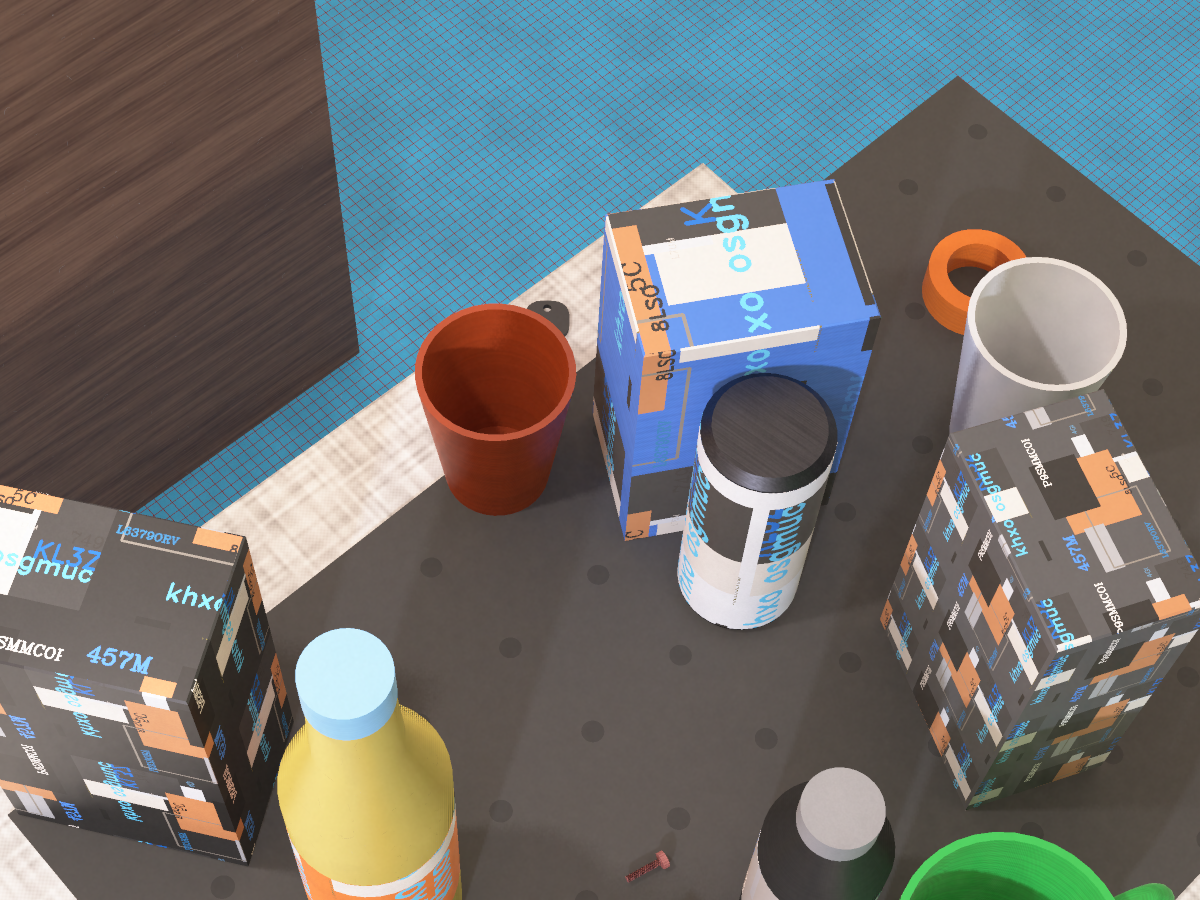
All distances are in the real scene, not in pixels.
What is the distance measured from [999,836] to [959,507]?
0.395ft

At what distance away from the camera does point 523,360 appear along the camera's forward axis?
874 millimetres

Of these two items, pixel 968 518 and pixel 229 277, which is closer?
pixel 968 518

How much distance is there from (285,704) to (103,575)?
0.154 meters

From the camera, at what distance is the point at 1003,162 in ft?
3.299

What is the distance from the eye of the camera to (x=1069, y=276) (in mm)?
862

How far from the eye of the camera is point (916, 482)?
914 millimetres

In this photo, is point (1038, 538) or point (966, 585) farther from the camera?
point (966, 585)

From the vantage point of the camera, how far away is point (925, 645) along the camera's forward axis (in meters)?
0.829

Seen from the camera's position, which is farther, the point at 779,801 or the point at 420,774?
the point at 779,801

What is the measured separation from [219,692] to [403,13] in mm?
1231

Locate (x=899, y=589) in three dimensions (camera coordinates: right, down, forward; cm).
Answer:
(12.5, 5.8, 84.2)

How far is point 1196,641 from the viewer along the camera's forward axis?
880mm

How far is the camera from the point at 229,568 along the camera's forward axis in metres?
0.689

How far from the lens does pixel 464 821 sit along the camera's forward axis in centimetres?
82.8

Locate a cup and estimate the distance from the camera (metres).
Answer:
(1035, 340), 0.900 metres

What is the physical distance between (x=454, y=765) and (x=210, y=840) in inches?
4.17

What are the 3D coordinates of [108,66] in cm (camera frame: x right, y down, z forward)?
(-29.1, -22.7, 119.1)
